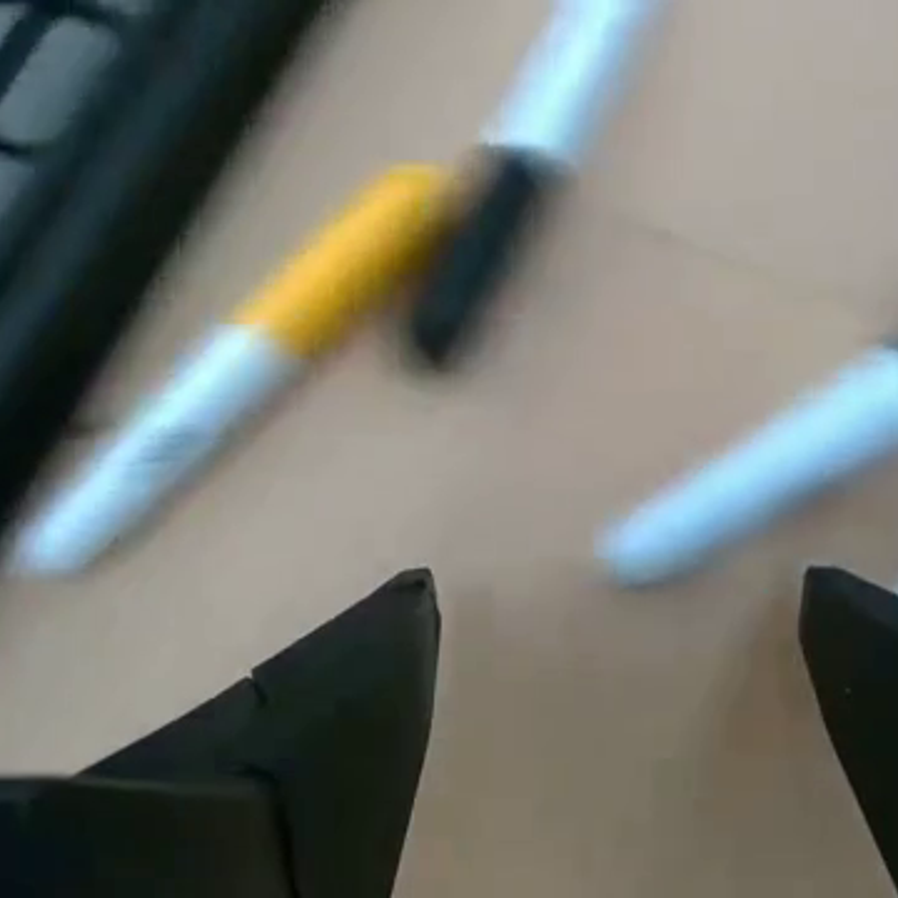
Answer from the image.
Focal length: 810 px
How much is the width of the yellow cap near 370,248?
1.5 cm.
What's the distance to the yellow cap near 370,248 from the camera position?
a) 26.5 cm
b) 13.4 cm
b
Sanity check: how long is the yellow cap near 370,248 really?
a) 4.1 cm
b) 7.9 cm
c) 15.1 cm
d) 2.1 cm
a
